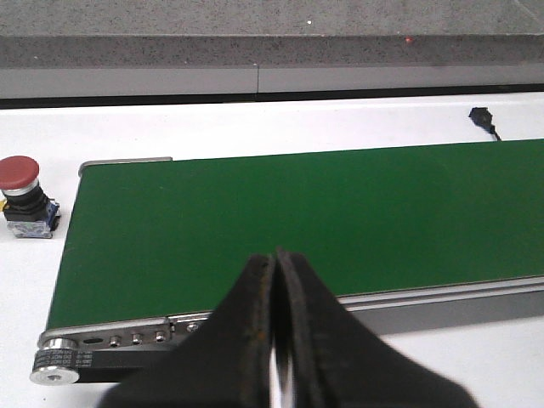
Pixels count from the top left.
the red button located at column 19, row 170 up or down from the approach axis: down
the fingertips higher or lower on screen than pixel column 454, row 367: higher
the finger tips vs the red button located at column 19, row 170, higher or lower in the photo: lower
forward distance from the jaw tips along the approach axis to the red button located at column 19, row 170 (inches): 9.5
